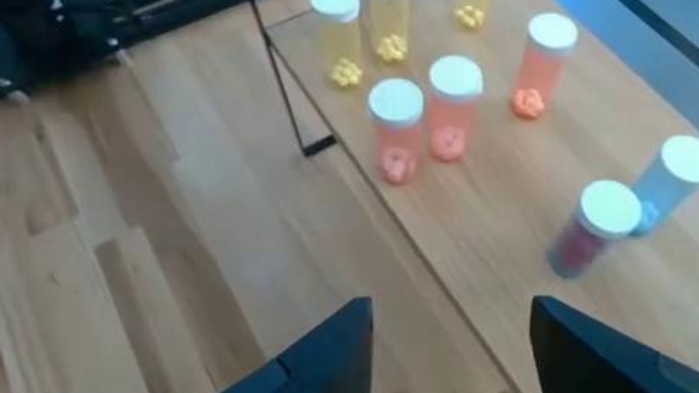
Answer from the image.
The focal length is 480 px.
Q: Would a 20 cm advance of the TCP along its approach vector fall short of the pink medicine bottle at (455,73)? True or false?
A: false
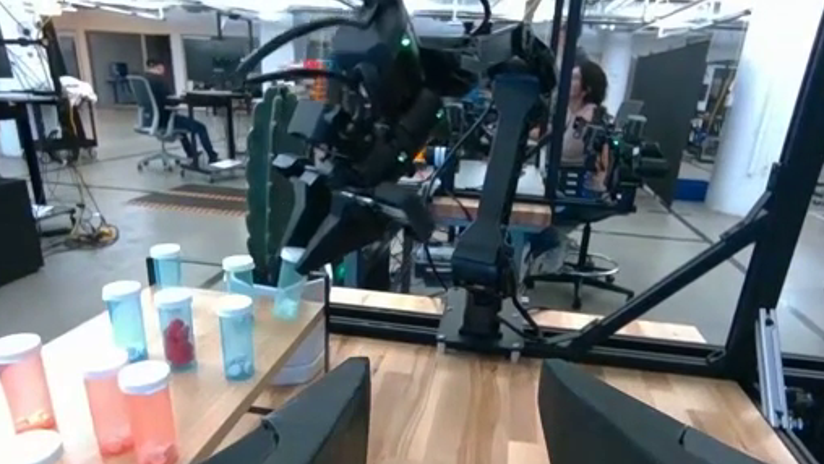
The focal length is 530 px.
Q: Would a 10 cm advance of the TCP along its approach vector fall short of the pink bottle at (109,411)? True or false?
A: true
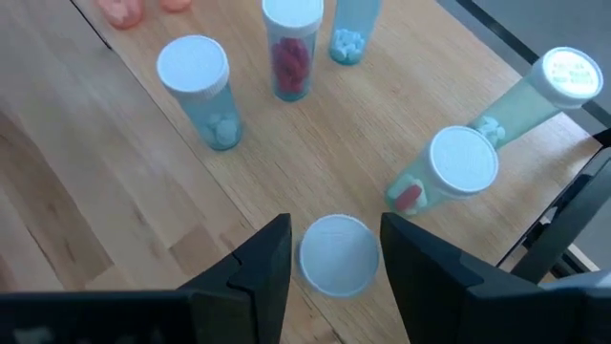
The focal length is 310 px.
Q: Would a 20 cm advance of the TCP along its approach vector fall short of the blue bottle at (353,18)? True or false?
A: false
